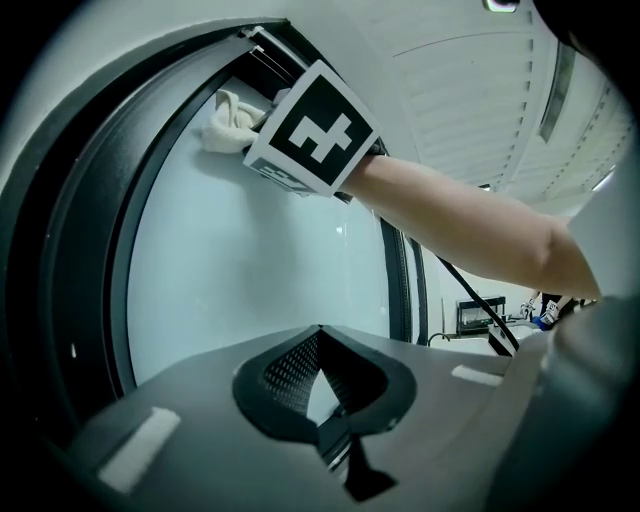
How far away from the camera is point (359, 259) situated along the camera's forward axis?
0.47m

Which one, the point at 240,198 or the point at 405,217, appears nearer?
the point at 405,217

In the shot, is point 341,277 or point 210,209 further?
point 341,277

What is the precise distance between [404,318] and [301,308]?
0.58 metres

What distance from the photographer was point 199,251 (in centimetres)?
15.0

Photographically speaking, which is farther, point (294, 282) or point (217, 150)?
point (294, 282)

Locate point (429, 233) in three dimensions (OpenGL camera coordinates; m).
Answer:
(0.112, 0.021, -0.135)

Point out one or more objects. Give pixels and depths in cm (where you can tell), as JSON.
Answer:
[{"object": "cloth", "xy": [225, 125], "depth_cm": 14.8}, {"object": "glass", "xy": [251, 261]}]

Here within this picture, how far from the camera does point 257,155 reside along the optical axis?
77 mm

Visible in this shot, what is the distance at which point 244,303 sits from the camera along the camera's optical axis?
0.18 meters

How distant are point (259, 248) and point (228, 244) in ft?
0.15

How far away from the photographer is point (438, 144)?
4.406 feet

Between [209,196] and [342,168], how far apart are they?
6.88 inches

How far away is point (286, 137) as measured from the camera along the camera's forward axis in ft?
0.24

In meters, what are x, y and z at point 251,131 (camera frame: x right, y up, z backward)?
(-0.096, 0.172, -0.166)

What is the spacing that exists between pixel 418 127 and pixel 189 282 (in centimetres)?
217.4

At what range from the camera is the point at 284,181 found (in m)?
0.12

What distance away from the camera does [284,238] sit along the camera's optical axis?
9.99 inches
